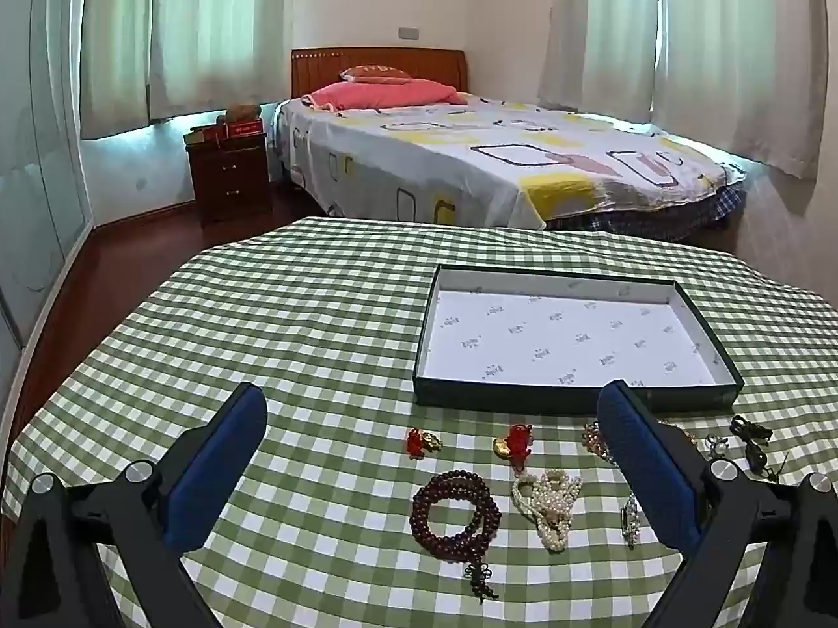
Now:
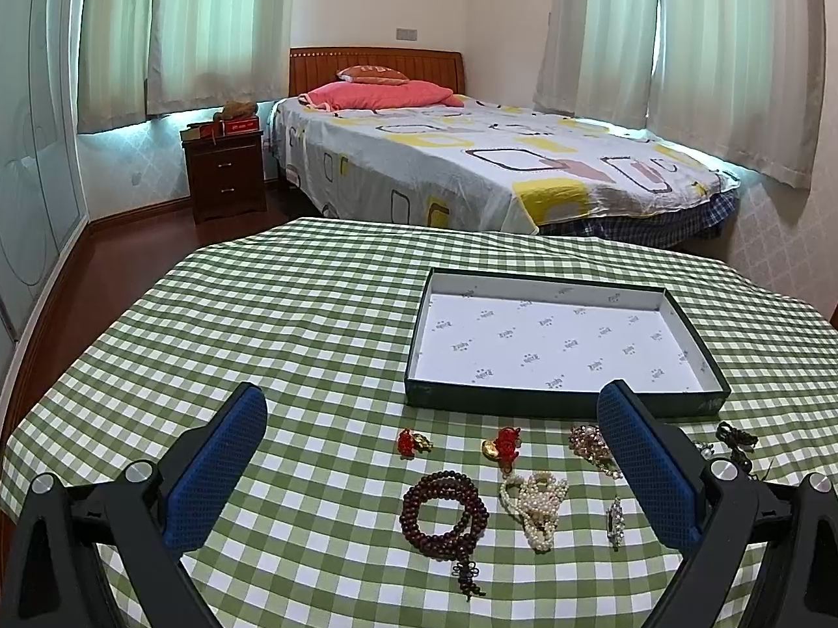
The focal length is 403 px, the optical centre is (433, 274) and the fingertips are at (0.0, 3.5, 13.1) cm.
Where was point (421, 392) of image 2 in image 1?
[430, 390]
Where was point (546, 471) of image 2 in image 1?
[559, 469]
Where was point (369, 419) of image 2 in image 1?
[378, 419]
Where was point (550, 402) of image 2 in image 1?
[562, 398]
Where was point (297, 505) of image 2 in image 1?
[304, 507]
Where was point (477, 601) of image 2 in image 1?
[490, 604]
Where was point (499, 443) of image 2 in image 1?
[511, 441]
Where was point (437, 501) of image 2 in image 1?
[448, 501]
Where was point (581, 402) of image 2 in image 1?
[592, 397]
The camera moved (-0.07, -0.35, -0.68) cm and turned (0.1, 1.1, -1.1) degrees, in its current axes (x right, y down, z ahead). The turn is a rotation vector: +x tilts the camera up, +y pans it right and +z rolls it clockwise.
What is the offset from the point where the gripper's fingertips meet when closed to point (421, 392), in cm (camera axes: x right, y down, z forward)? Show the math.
In image 1: (430, 390)
Lens distortion: small
With the camera's turn undone = (430, 390) rotated by (-0.1, -1.1, 1.1) degrees = (420, 391)
Disparity in x = 420 − 421 = -1 px, too small to triangulate
Estimated depth ≈ 33.8 cm
Right of the camera ≈ -1.0 cm
Down from the camera ≈ 10.2 cm
Offset = (right, down, depth) − fingertips = (-1.0, 10.2, 33.8) − (0.0, 3.5, 13.1) = (-1.0, 6.7, 20.7) cm
Between the fingers? no
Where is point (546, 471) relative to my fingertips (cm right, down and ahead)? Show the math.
In image 1: (559, 469)
Lens distortion: too large to triangulate
Estimated depth ≈ 28.2 cm
Right of the camera ≈ 8.9 cm
Down from the camera ≈ 15.7 cm
Offset = (right, down, depth) − fingertips = (8.9, 15.7, 28.2) − (0.0, 3.5, 13.1) = (8.9, 12.2, 15.1) cm
Between the fingers? no
